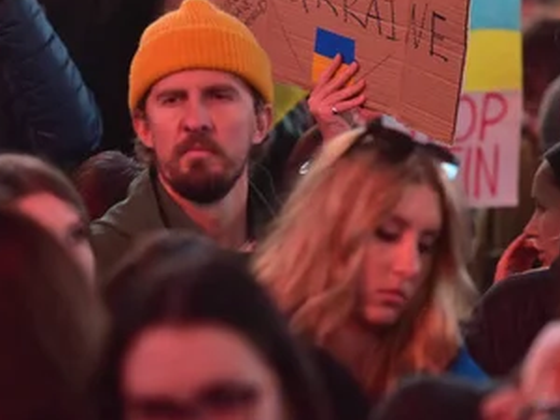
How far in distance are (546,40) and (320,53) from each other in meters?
5.35

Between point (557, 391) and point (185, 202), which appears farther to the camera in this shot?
point (185, 202)

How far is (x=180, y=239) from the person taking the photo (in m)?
9.77

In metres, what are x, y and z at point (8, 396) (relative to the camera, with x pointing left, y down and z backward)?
(0.43, 0.30, -8.69)

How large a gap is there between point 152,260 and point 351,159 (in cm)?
198

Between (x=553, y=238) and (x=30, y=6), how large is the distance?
1.57m

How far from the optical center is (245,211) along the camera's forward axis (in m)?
13.4

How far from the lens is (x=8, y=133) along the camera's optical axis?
15.6 m

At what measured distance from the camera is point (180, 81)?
43.6 feet

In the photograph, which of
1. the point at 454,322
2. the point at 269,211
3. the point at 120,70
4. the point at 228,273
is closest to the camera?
the point at 228,273

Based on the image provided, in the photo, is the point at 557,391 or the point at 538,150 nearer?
the point at 557,391

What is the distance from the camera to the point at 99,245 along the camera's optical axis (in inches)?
510

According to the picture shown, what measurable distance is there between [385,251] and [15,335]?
2500 millimetres

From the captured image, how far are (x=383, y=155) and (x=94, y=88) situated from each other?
5.45 meters

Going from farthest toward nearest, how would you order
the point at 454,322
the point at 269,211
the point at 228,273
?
1. the point at 269,211
2. the point at 454,322
3. the point at 228,273

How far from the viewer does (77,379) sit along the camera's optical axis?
343 inches

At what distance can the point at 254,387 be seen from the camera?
8229 mm

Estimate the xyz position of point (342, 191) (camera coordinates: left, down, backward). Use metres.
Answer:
(-0.13, -0.04, -11.33)

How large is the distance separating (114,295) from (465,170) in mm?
7977

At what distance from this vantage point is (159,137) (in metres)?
13.2

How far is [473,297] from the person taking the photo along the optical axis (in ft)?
39.3

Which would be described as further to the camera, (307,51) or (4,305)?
(307,51)

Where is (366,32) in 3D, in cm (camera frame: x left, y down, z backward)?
(-23, -47, -1441)
